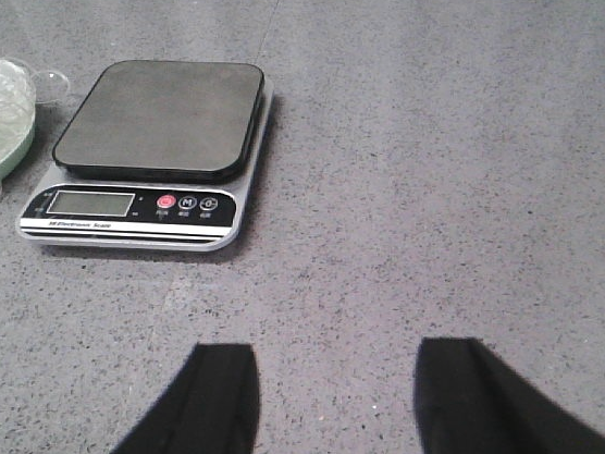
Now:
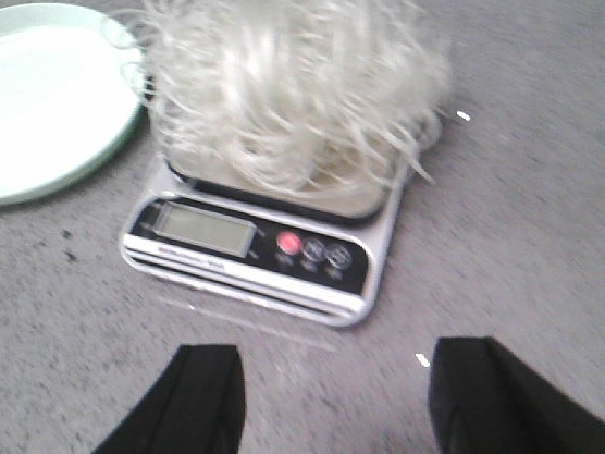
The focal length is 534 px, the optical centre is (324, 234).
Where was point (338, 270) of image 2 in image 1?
[207, 211]
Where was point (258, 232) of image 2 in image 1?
[138, 198]
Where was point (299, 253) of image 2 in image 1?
[174, 205]
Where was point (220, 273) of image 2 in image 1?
[106, 230]
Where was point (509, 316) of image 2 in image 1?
[355, 229]
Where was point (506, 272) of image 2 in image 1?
[350, 203]
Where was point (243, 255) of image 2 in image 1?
[125, 215]
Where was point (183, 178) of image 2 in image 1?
[70, 168]
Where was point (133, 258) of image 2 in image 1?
[27, 233]
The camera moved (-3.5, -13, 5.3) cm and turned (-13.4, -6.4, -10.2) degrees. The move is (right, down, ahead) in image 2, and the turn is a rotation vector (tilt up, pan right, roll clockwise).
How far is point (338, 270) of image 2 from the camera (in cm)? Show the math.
In image 1: (207, 211)
Lens distortion: small
Without the rotation = (207, 211) rotated by (13.4, 6.4, 10.2) degrees = (282, 68)
Parallax in y = 68 - 270 = -202 px
Pixels from centre = 68 - 234 = -166 px
Depth = (focal length * move down - pixels from centre * move ahead) / parallax = (534 * (-13) - (-166) * 5.3) / (-202) = (-6942 - (-879.8)) / (-202) = -6062.2 / (-202) = 30.0 cm
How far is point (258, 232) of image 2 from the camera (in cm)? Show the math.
In image 1: (138, 198)
Lens distortion: small
Without the rotation = (138, 198) rotated by (13.4, 6.4, 10.2) degrees = (216, 43)
Parallax in y = 43 - 232 = -189 px
Pixels from centre = 43 - 234 = -191 px
Depth = (focal length * move down - pixels from centre * move ahead) / parallax = (534 * (-13) - (-191) * 5.3) / (-189) = (-6942 - (-1012.3)) / (-189) = -5929.7 / (-189) = 31.4 cm
